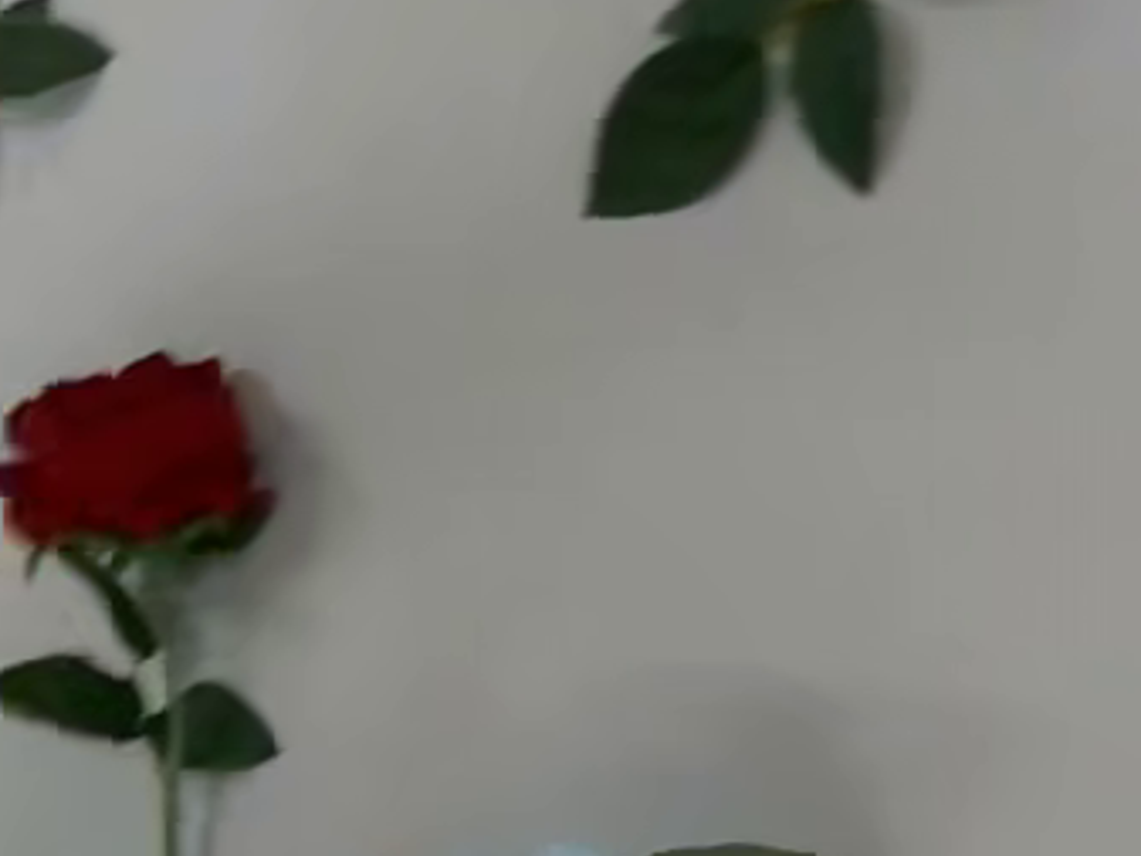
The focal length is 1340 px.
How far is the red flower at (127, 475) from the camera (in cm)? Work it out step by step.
Physical span ≈ 5.8 cm
Edges: (126, 537), (129, 365)
Span in pixels = √((129 − 126)² + (537 − 365)²) = 172 px
Distance from the camera = focal length × physical span / span in pixels = 1340 × 5.8 / 172 = 45.2 cm
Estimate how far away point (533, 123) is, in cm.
43.8
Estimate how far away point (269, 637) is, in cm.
47.3
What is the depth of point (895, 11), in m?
0.373
